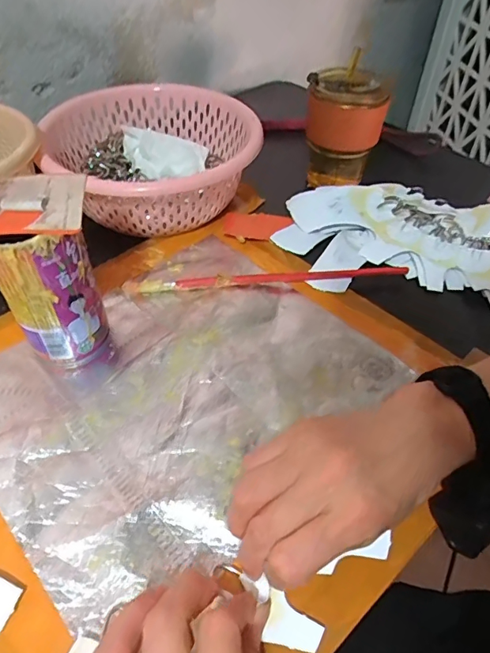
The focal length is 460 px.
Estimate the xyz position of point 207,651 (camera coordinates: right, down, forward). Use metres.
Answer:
(-0.016, 0.141, 0.202)

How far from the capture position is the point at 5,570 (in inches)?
10.56

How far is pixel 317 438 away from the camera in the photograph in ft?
0.83

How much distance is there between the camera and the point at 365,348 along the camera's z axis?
1.287 ft

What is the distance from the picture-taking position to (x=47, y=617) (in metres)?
0.25

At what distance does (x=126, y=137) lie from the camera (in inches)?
21.24

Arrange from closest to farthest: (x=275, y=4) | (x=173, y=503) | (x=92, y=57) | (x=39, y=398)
(x=173, y=503) < (x=39, y=398) < (x=92, y=57) < (x=275, y=4)

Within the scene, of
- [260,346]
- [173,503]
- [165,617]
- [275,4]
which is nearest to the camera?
[165,617]

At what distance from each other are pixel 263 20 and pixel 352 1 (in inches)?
5.56

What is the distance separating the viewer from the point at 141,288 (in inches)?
16.66

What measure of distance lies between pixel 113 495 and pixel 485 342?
1.185 feet

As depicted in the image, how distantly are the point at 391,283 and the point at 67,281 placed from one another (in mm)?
300

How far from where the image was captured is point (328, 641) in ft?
0.83

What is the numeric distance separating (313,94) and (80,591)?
47.4 cm

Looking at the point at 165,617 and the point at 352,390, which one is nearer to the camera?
the point at 165,617

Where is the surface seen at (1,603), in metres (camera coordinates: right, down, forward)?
(-0.133, 0.151, 0.253)

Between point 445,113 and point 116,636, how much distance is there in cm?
87.9

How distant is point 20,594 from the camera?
25.8 centimetres

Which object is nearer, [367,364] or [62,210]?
[62,210]

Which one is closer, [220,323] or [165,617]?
[165,617]

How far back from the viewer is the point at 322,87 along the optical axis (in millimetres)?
471

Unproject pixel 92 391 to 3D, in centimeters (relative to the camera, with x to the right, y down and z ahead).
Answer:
(-11.6, 5.0, 35.2)

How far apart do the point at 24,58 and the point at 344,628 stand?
0.61m
